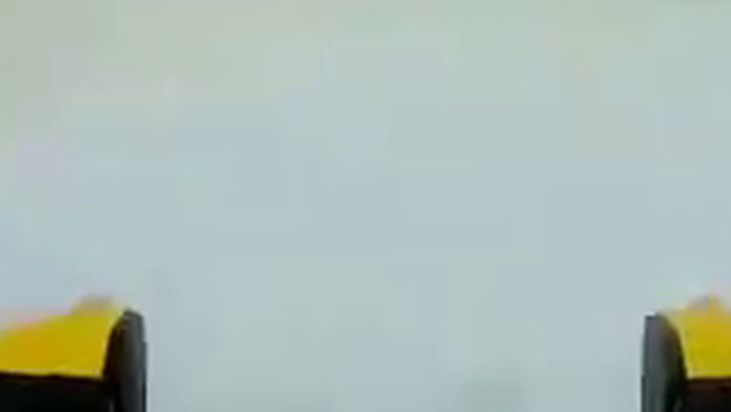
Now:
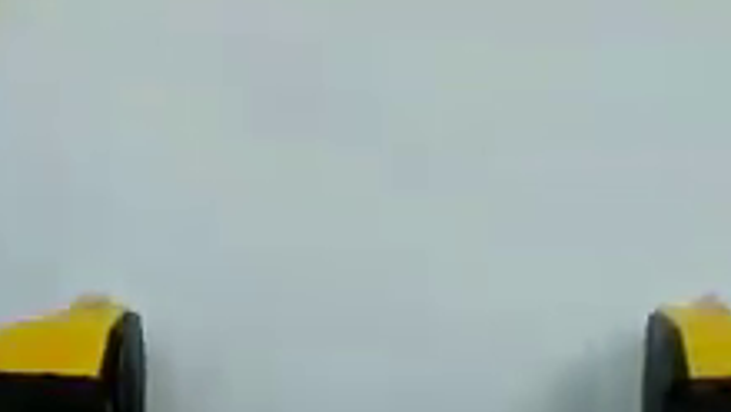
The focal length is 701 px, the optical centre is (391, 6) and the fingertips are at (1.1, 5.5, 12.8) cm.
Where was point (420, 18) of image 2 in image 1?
[405, 115]
